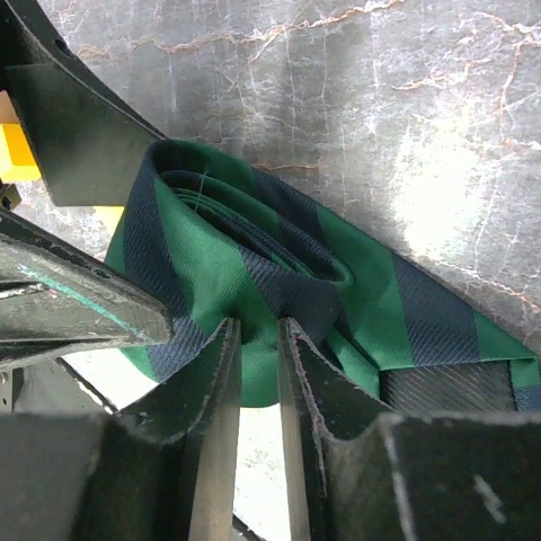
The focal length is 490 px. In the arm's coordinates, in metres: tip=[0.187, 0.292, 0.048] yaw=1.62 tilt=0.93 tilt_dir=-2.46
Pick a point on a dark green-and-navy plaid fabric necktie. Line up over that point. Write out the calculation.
Dark green-and-navy plaid fabric necktie: at (229, 245)
Where the gripper would land: (259, 326)
Offset right in the picture ≈ -0.001 m
Offset up in the picture ≈ 0.027 m
Picture right, in the arm's axes = (cos(yaw), sin(yaw)) = (cos(1.62), sin(1.62)) = (-0.049, 0.999)
Picture up, in the arm's axes = (-sin(yaw), cos(yaw)) = (-0.999, -0.049)
Move = offset right · picture right + offset up · picture up = -0.001 · (-0.049, 0.999) + 0.027 · (-0.999, -0.049) = (-0.027, -0.002) m
New position = tip + move = (0.187, 0.292) + (-0.027, -0.002) = (0.160, 0.290) m
Length of the move = √((-0.027)² + (-0.002)²) = 0.027 m
Lined up before moving (within 0.02 m)? 0.027 ≥ 0.02, so no
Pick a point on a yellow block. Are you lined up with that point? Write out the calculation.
Yellow block: at (6, 143)
Where the gripper would land: (259, 326)
Offset right in the picture ≈ -0.192 m
Offset up in the picture ≈ 0.065 m
Picture right, in the arm's axes = (cos(yaw), sin(yaw)) = (cos(1.62), sin(1.62)) = (-0.049, 0.999)
Picture up, in the arm's axes = (-sin(yaw), cos(yaw)) = (-0.999, -0.049)
Move = offset right · picture right + offset up · picture up = -0.192 · (-0.049, 0.999) + 0.065 · (-0.999, -0.049) = (-0.056, -0.195) m
New position = tip + move = (0.187, 0.292) + (-0.056, -0.195) = (0.131, 0.097) m
Length of the move = √((-0.056)² + (-0.195)²) = 0.203 m
Lined up (within 0.02 m)? 0.203 ≥ 0.02, so no
